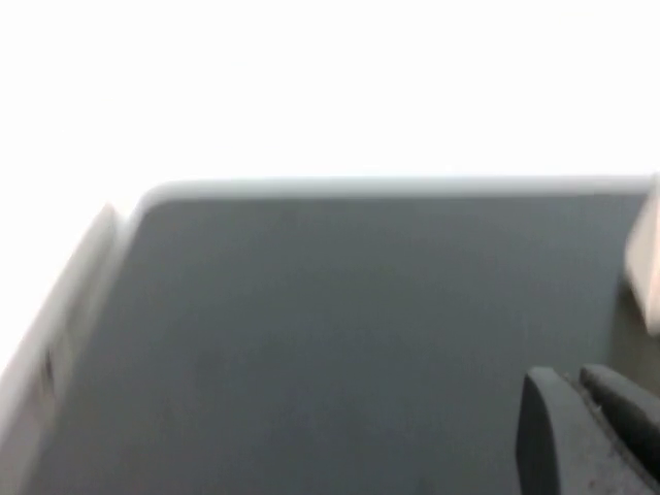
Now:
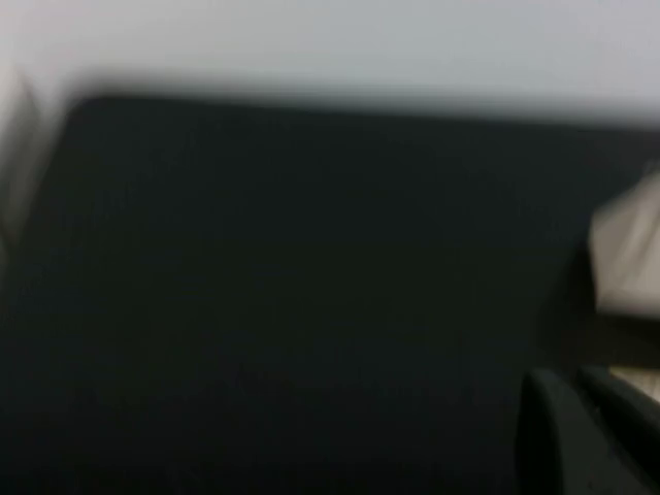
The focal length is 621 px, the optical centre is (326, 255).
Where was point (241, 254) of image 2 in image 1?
[297, 292]
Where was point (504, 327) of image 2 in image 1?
[556, 338]
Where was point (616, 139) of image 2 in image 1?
[636, 212]
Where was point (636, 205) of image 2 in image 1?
[658, 212]
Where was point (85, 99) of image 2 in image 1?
[161, 202]
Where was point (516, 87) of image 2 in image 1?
[535, 178]
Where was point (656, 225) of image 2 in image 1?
out of view
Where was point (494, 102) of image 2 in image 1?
[518, 192]
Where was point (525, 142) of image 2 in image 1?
[551, 216]
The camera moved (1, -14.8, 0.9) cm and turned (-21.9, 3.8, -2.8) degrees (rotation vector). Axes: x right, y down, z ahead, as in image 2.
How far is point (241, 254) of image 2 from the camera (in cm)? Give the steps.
In image 1: (297, 292)
Lens distortion: small
With the camera's turn undone = (297, 292) rotated by (21.9, -3.8, 2.8) degrees = (257, 44)
Shift in y = 44 - 254 = -210 px
Pixels from centre = 44 - 255 = -211 px
Depth = (focal length * move down - pixels from centre * move ahead) / shift = (621 * (-14.8) - (-211) * 0.9) / (-210) = (-9190.8 - (-189.9)) / (-210) = -9000.9 / (-210) = 42.9 cm
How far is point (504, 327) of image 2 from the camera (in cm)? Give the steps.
In image 1: (556, 338)
Lens distortion: small
With the camera's turn undone = (556, 338) rotated by (21.9, -3.8, 2.8) degrees = (515, 108)
Shift in y = 108 - 327 = -219 px
Pixels from centre = 108 - 255 = -147 px
Depth = (focal length * move down - pixels from centre * move ahead) / shift = (621 * (-14.8) - (-147) * 0.9) / (-219) = (-9190.8 - (-132.3)) / (-219) = -9058.5 / (-219) = 41.4 cm
